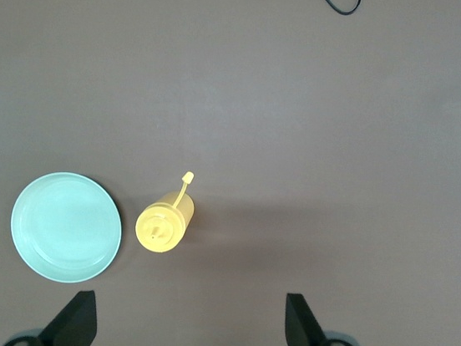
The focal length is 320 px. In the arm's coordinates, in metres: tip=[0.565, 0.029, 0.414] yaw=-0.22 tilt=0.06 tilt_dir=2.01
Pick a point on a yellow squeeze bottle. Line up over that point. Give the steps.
Yellow squeeze bottle: pixel (161, 224)
Going straight down, the gripper lands at: (215, 201)
Error right in the picture ≈ -0.064 m
Error up in the picture ≈ -0.008 m
Picture right, in the arm's axes = (cos(yaw), sin(yaw)) = (cos(-0.22), sin(-0.22)) = (0.976, -0.218)
Picture up, in the arm's axes = (-sin(yaw), cos(yaw)) = (0.218, 0.976)
Move = error right × picture right + error up × picture up = -0.064 × (0.976, -0.218) + (-0.008) × (0.218, 0.976) = (-0.064, 0.006) m
New position = tip + move = (0.565, 0.029) + (-0.064, 0.006) = (0.501, 0.035) m
Distance to move = √((-0.064)² + 0.006²) = 0.064 m
Lined up before the move (within 0.02 m)? 0.064 ≥ 0.02, so no
